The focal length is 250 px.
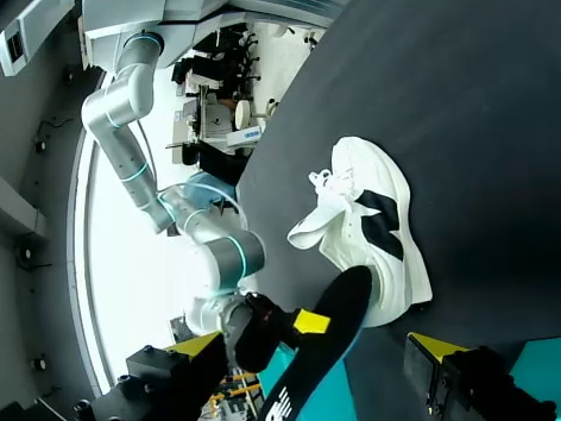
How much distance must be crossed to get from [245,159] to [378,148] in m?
2.239

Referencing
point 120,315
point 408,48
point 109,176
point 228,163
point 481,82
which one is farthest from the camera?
point 109,176

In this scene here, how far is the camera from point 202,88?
3.426 m

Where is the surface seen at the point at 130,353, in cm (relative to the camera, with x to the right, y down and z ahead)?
(-202.0, 170.7, 240.9)

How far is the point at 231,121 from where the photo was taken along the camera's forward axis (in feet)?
11.508

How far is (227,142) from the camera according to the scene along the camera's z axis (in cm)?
315.0

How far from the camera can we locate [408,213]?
32.2 cm

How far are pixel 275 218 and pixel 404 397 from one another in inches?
24.40

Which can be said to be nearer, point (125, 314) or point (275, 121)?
point (275, 121)

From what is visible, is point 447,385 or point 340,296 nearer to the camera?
point 447,385

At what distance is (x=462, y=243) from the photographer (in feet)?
0.805

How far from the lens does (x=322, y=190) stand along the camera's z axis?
1.172 ft

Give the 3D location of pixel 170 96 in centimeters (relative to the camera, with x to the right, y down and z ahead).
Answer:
(-198.2, -203.3, 382.5)

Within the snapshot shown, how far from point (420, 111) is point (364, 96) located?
12.7cm

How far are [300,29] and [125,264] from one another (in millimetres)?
3394

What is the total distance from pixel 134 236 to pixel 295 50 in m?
2.911

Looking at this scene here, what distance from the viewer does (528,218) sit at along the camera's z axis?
164mm

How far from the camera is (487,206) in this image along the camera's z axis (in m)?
0.213

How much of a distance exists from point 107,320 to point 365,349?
3365 mm

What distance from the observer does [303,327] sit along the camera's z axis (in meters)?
0.283

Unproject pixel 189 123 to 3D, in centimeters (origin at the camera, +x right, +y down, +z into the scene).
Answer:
(-135.4, -129.8, 337.6)

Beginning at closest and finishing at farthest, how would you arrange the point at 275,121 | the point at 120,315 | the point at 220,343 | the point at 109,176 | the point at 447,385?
the point at 447,385 → the point at 220,343 → the point at 275,121 → the point at 120,315 → the point at 109,176

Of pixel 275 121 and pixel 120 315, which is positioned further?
pixel 120 315
